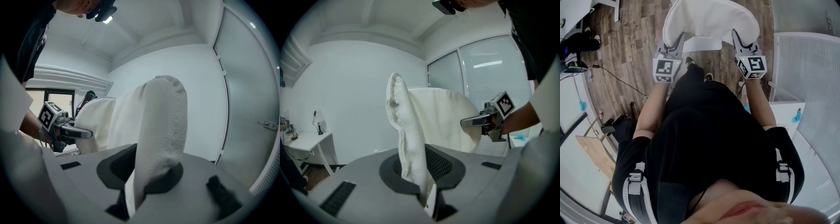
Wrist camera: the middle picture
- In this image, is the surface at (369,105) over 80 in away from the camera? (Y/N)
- N
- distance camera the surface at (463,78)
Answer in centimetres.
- 105.0 cm
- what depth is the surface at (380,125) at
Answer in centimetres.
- 115.4 cm
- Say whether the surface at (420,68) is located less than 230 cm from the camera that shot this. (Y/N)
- Y
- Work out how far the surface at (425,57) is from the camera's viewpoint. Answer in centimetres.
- 174.5 cm
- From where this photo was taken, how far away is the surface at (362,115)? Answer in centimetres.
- 95.9 cm
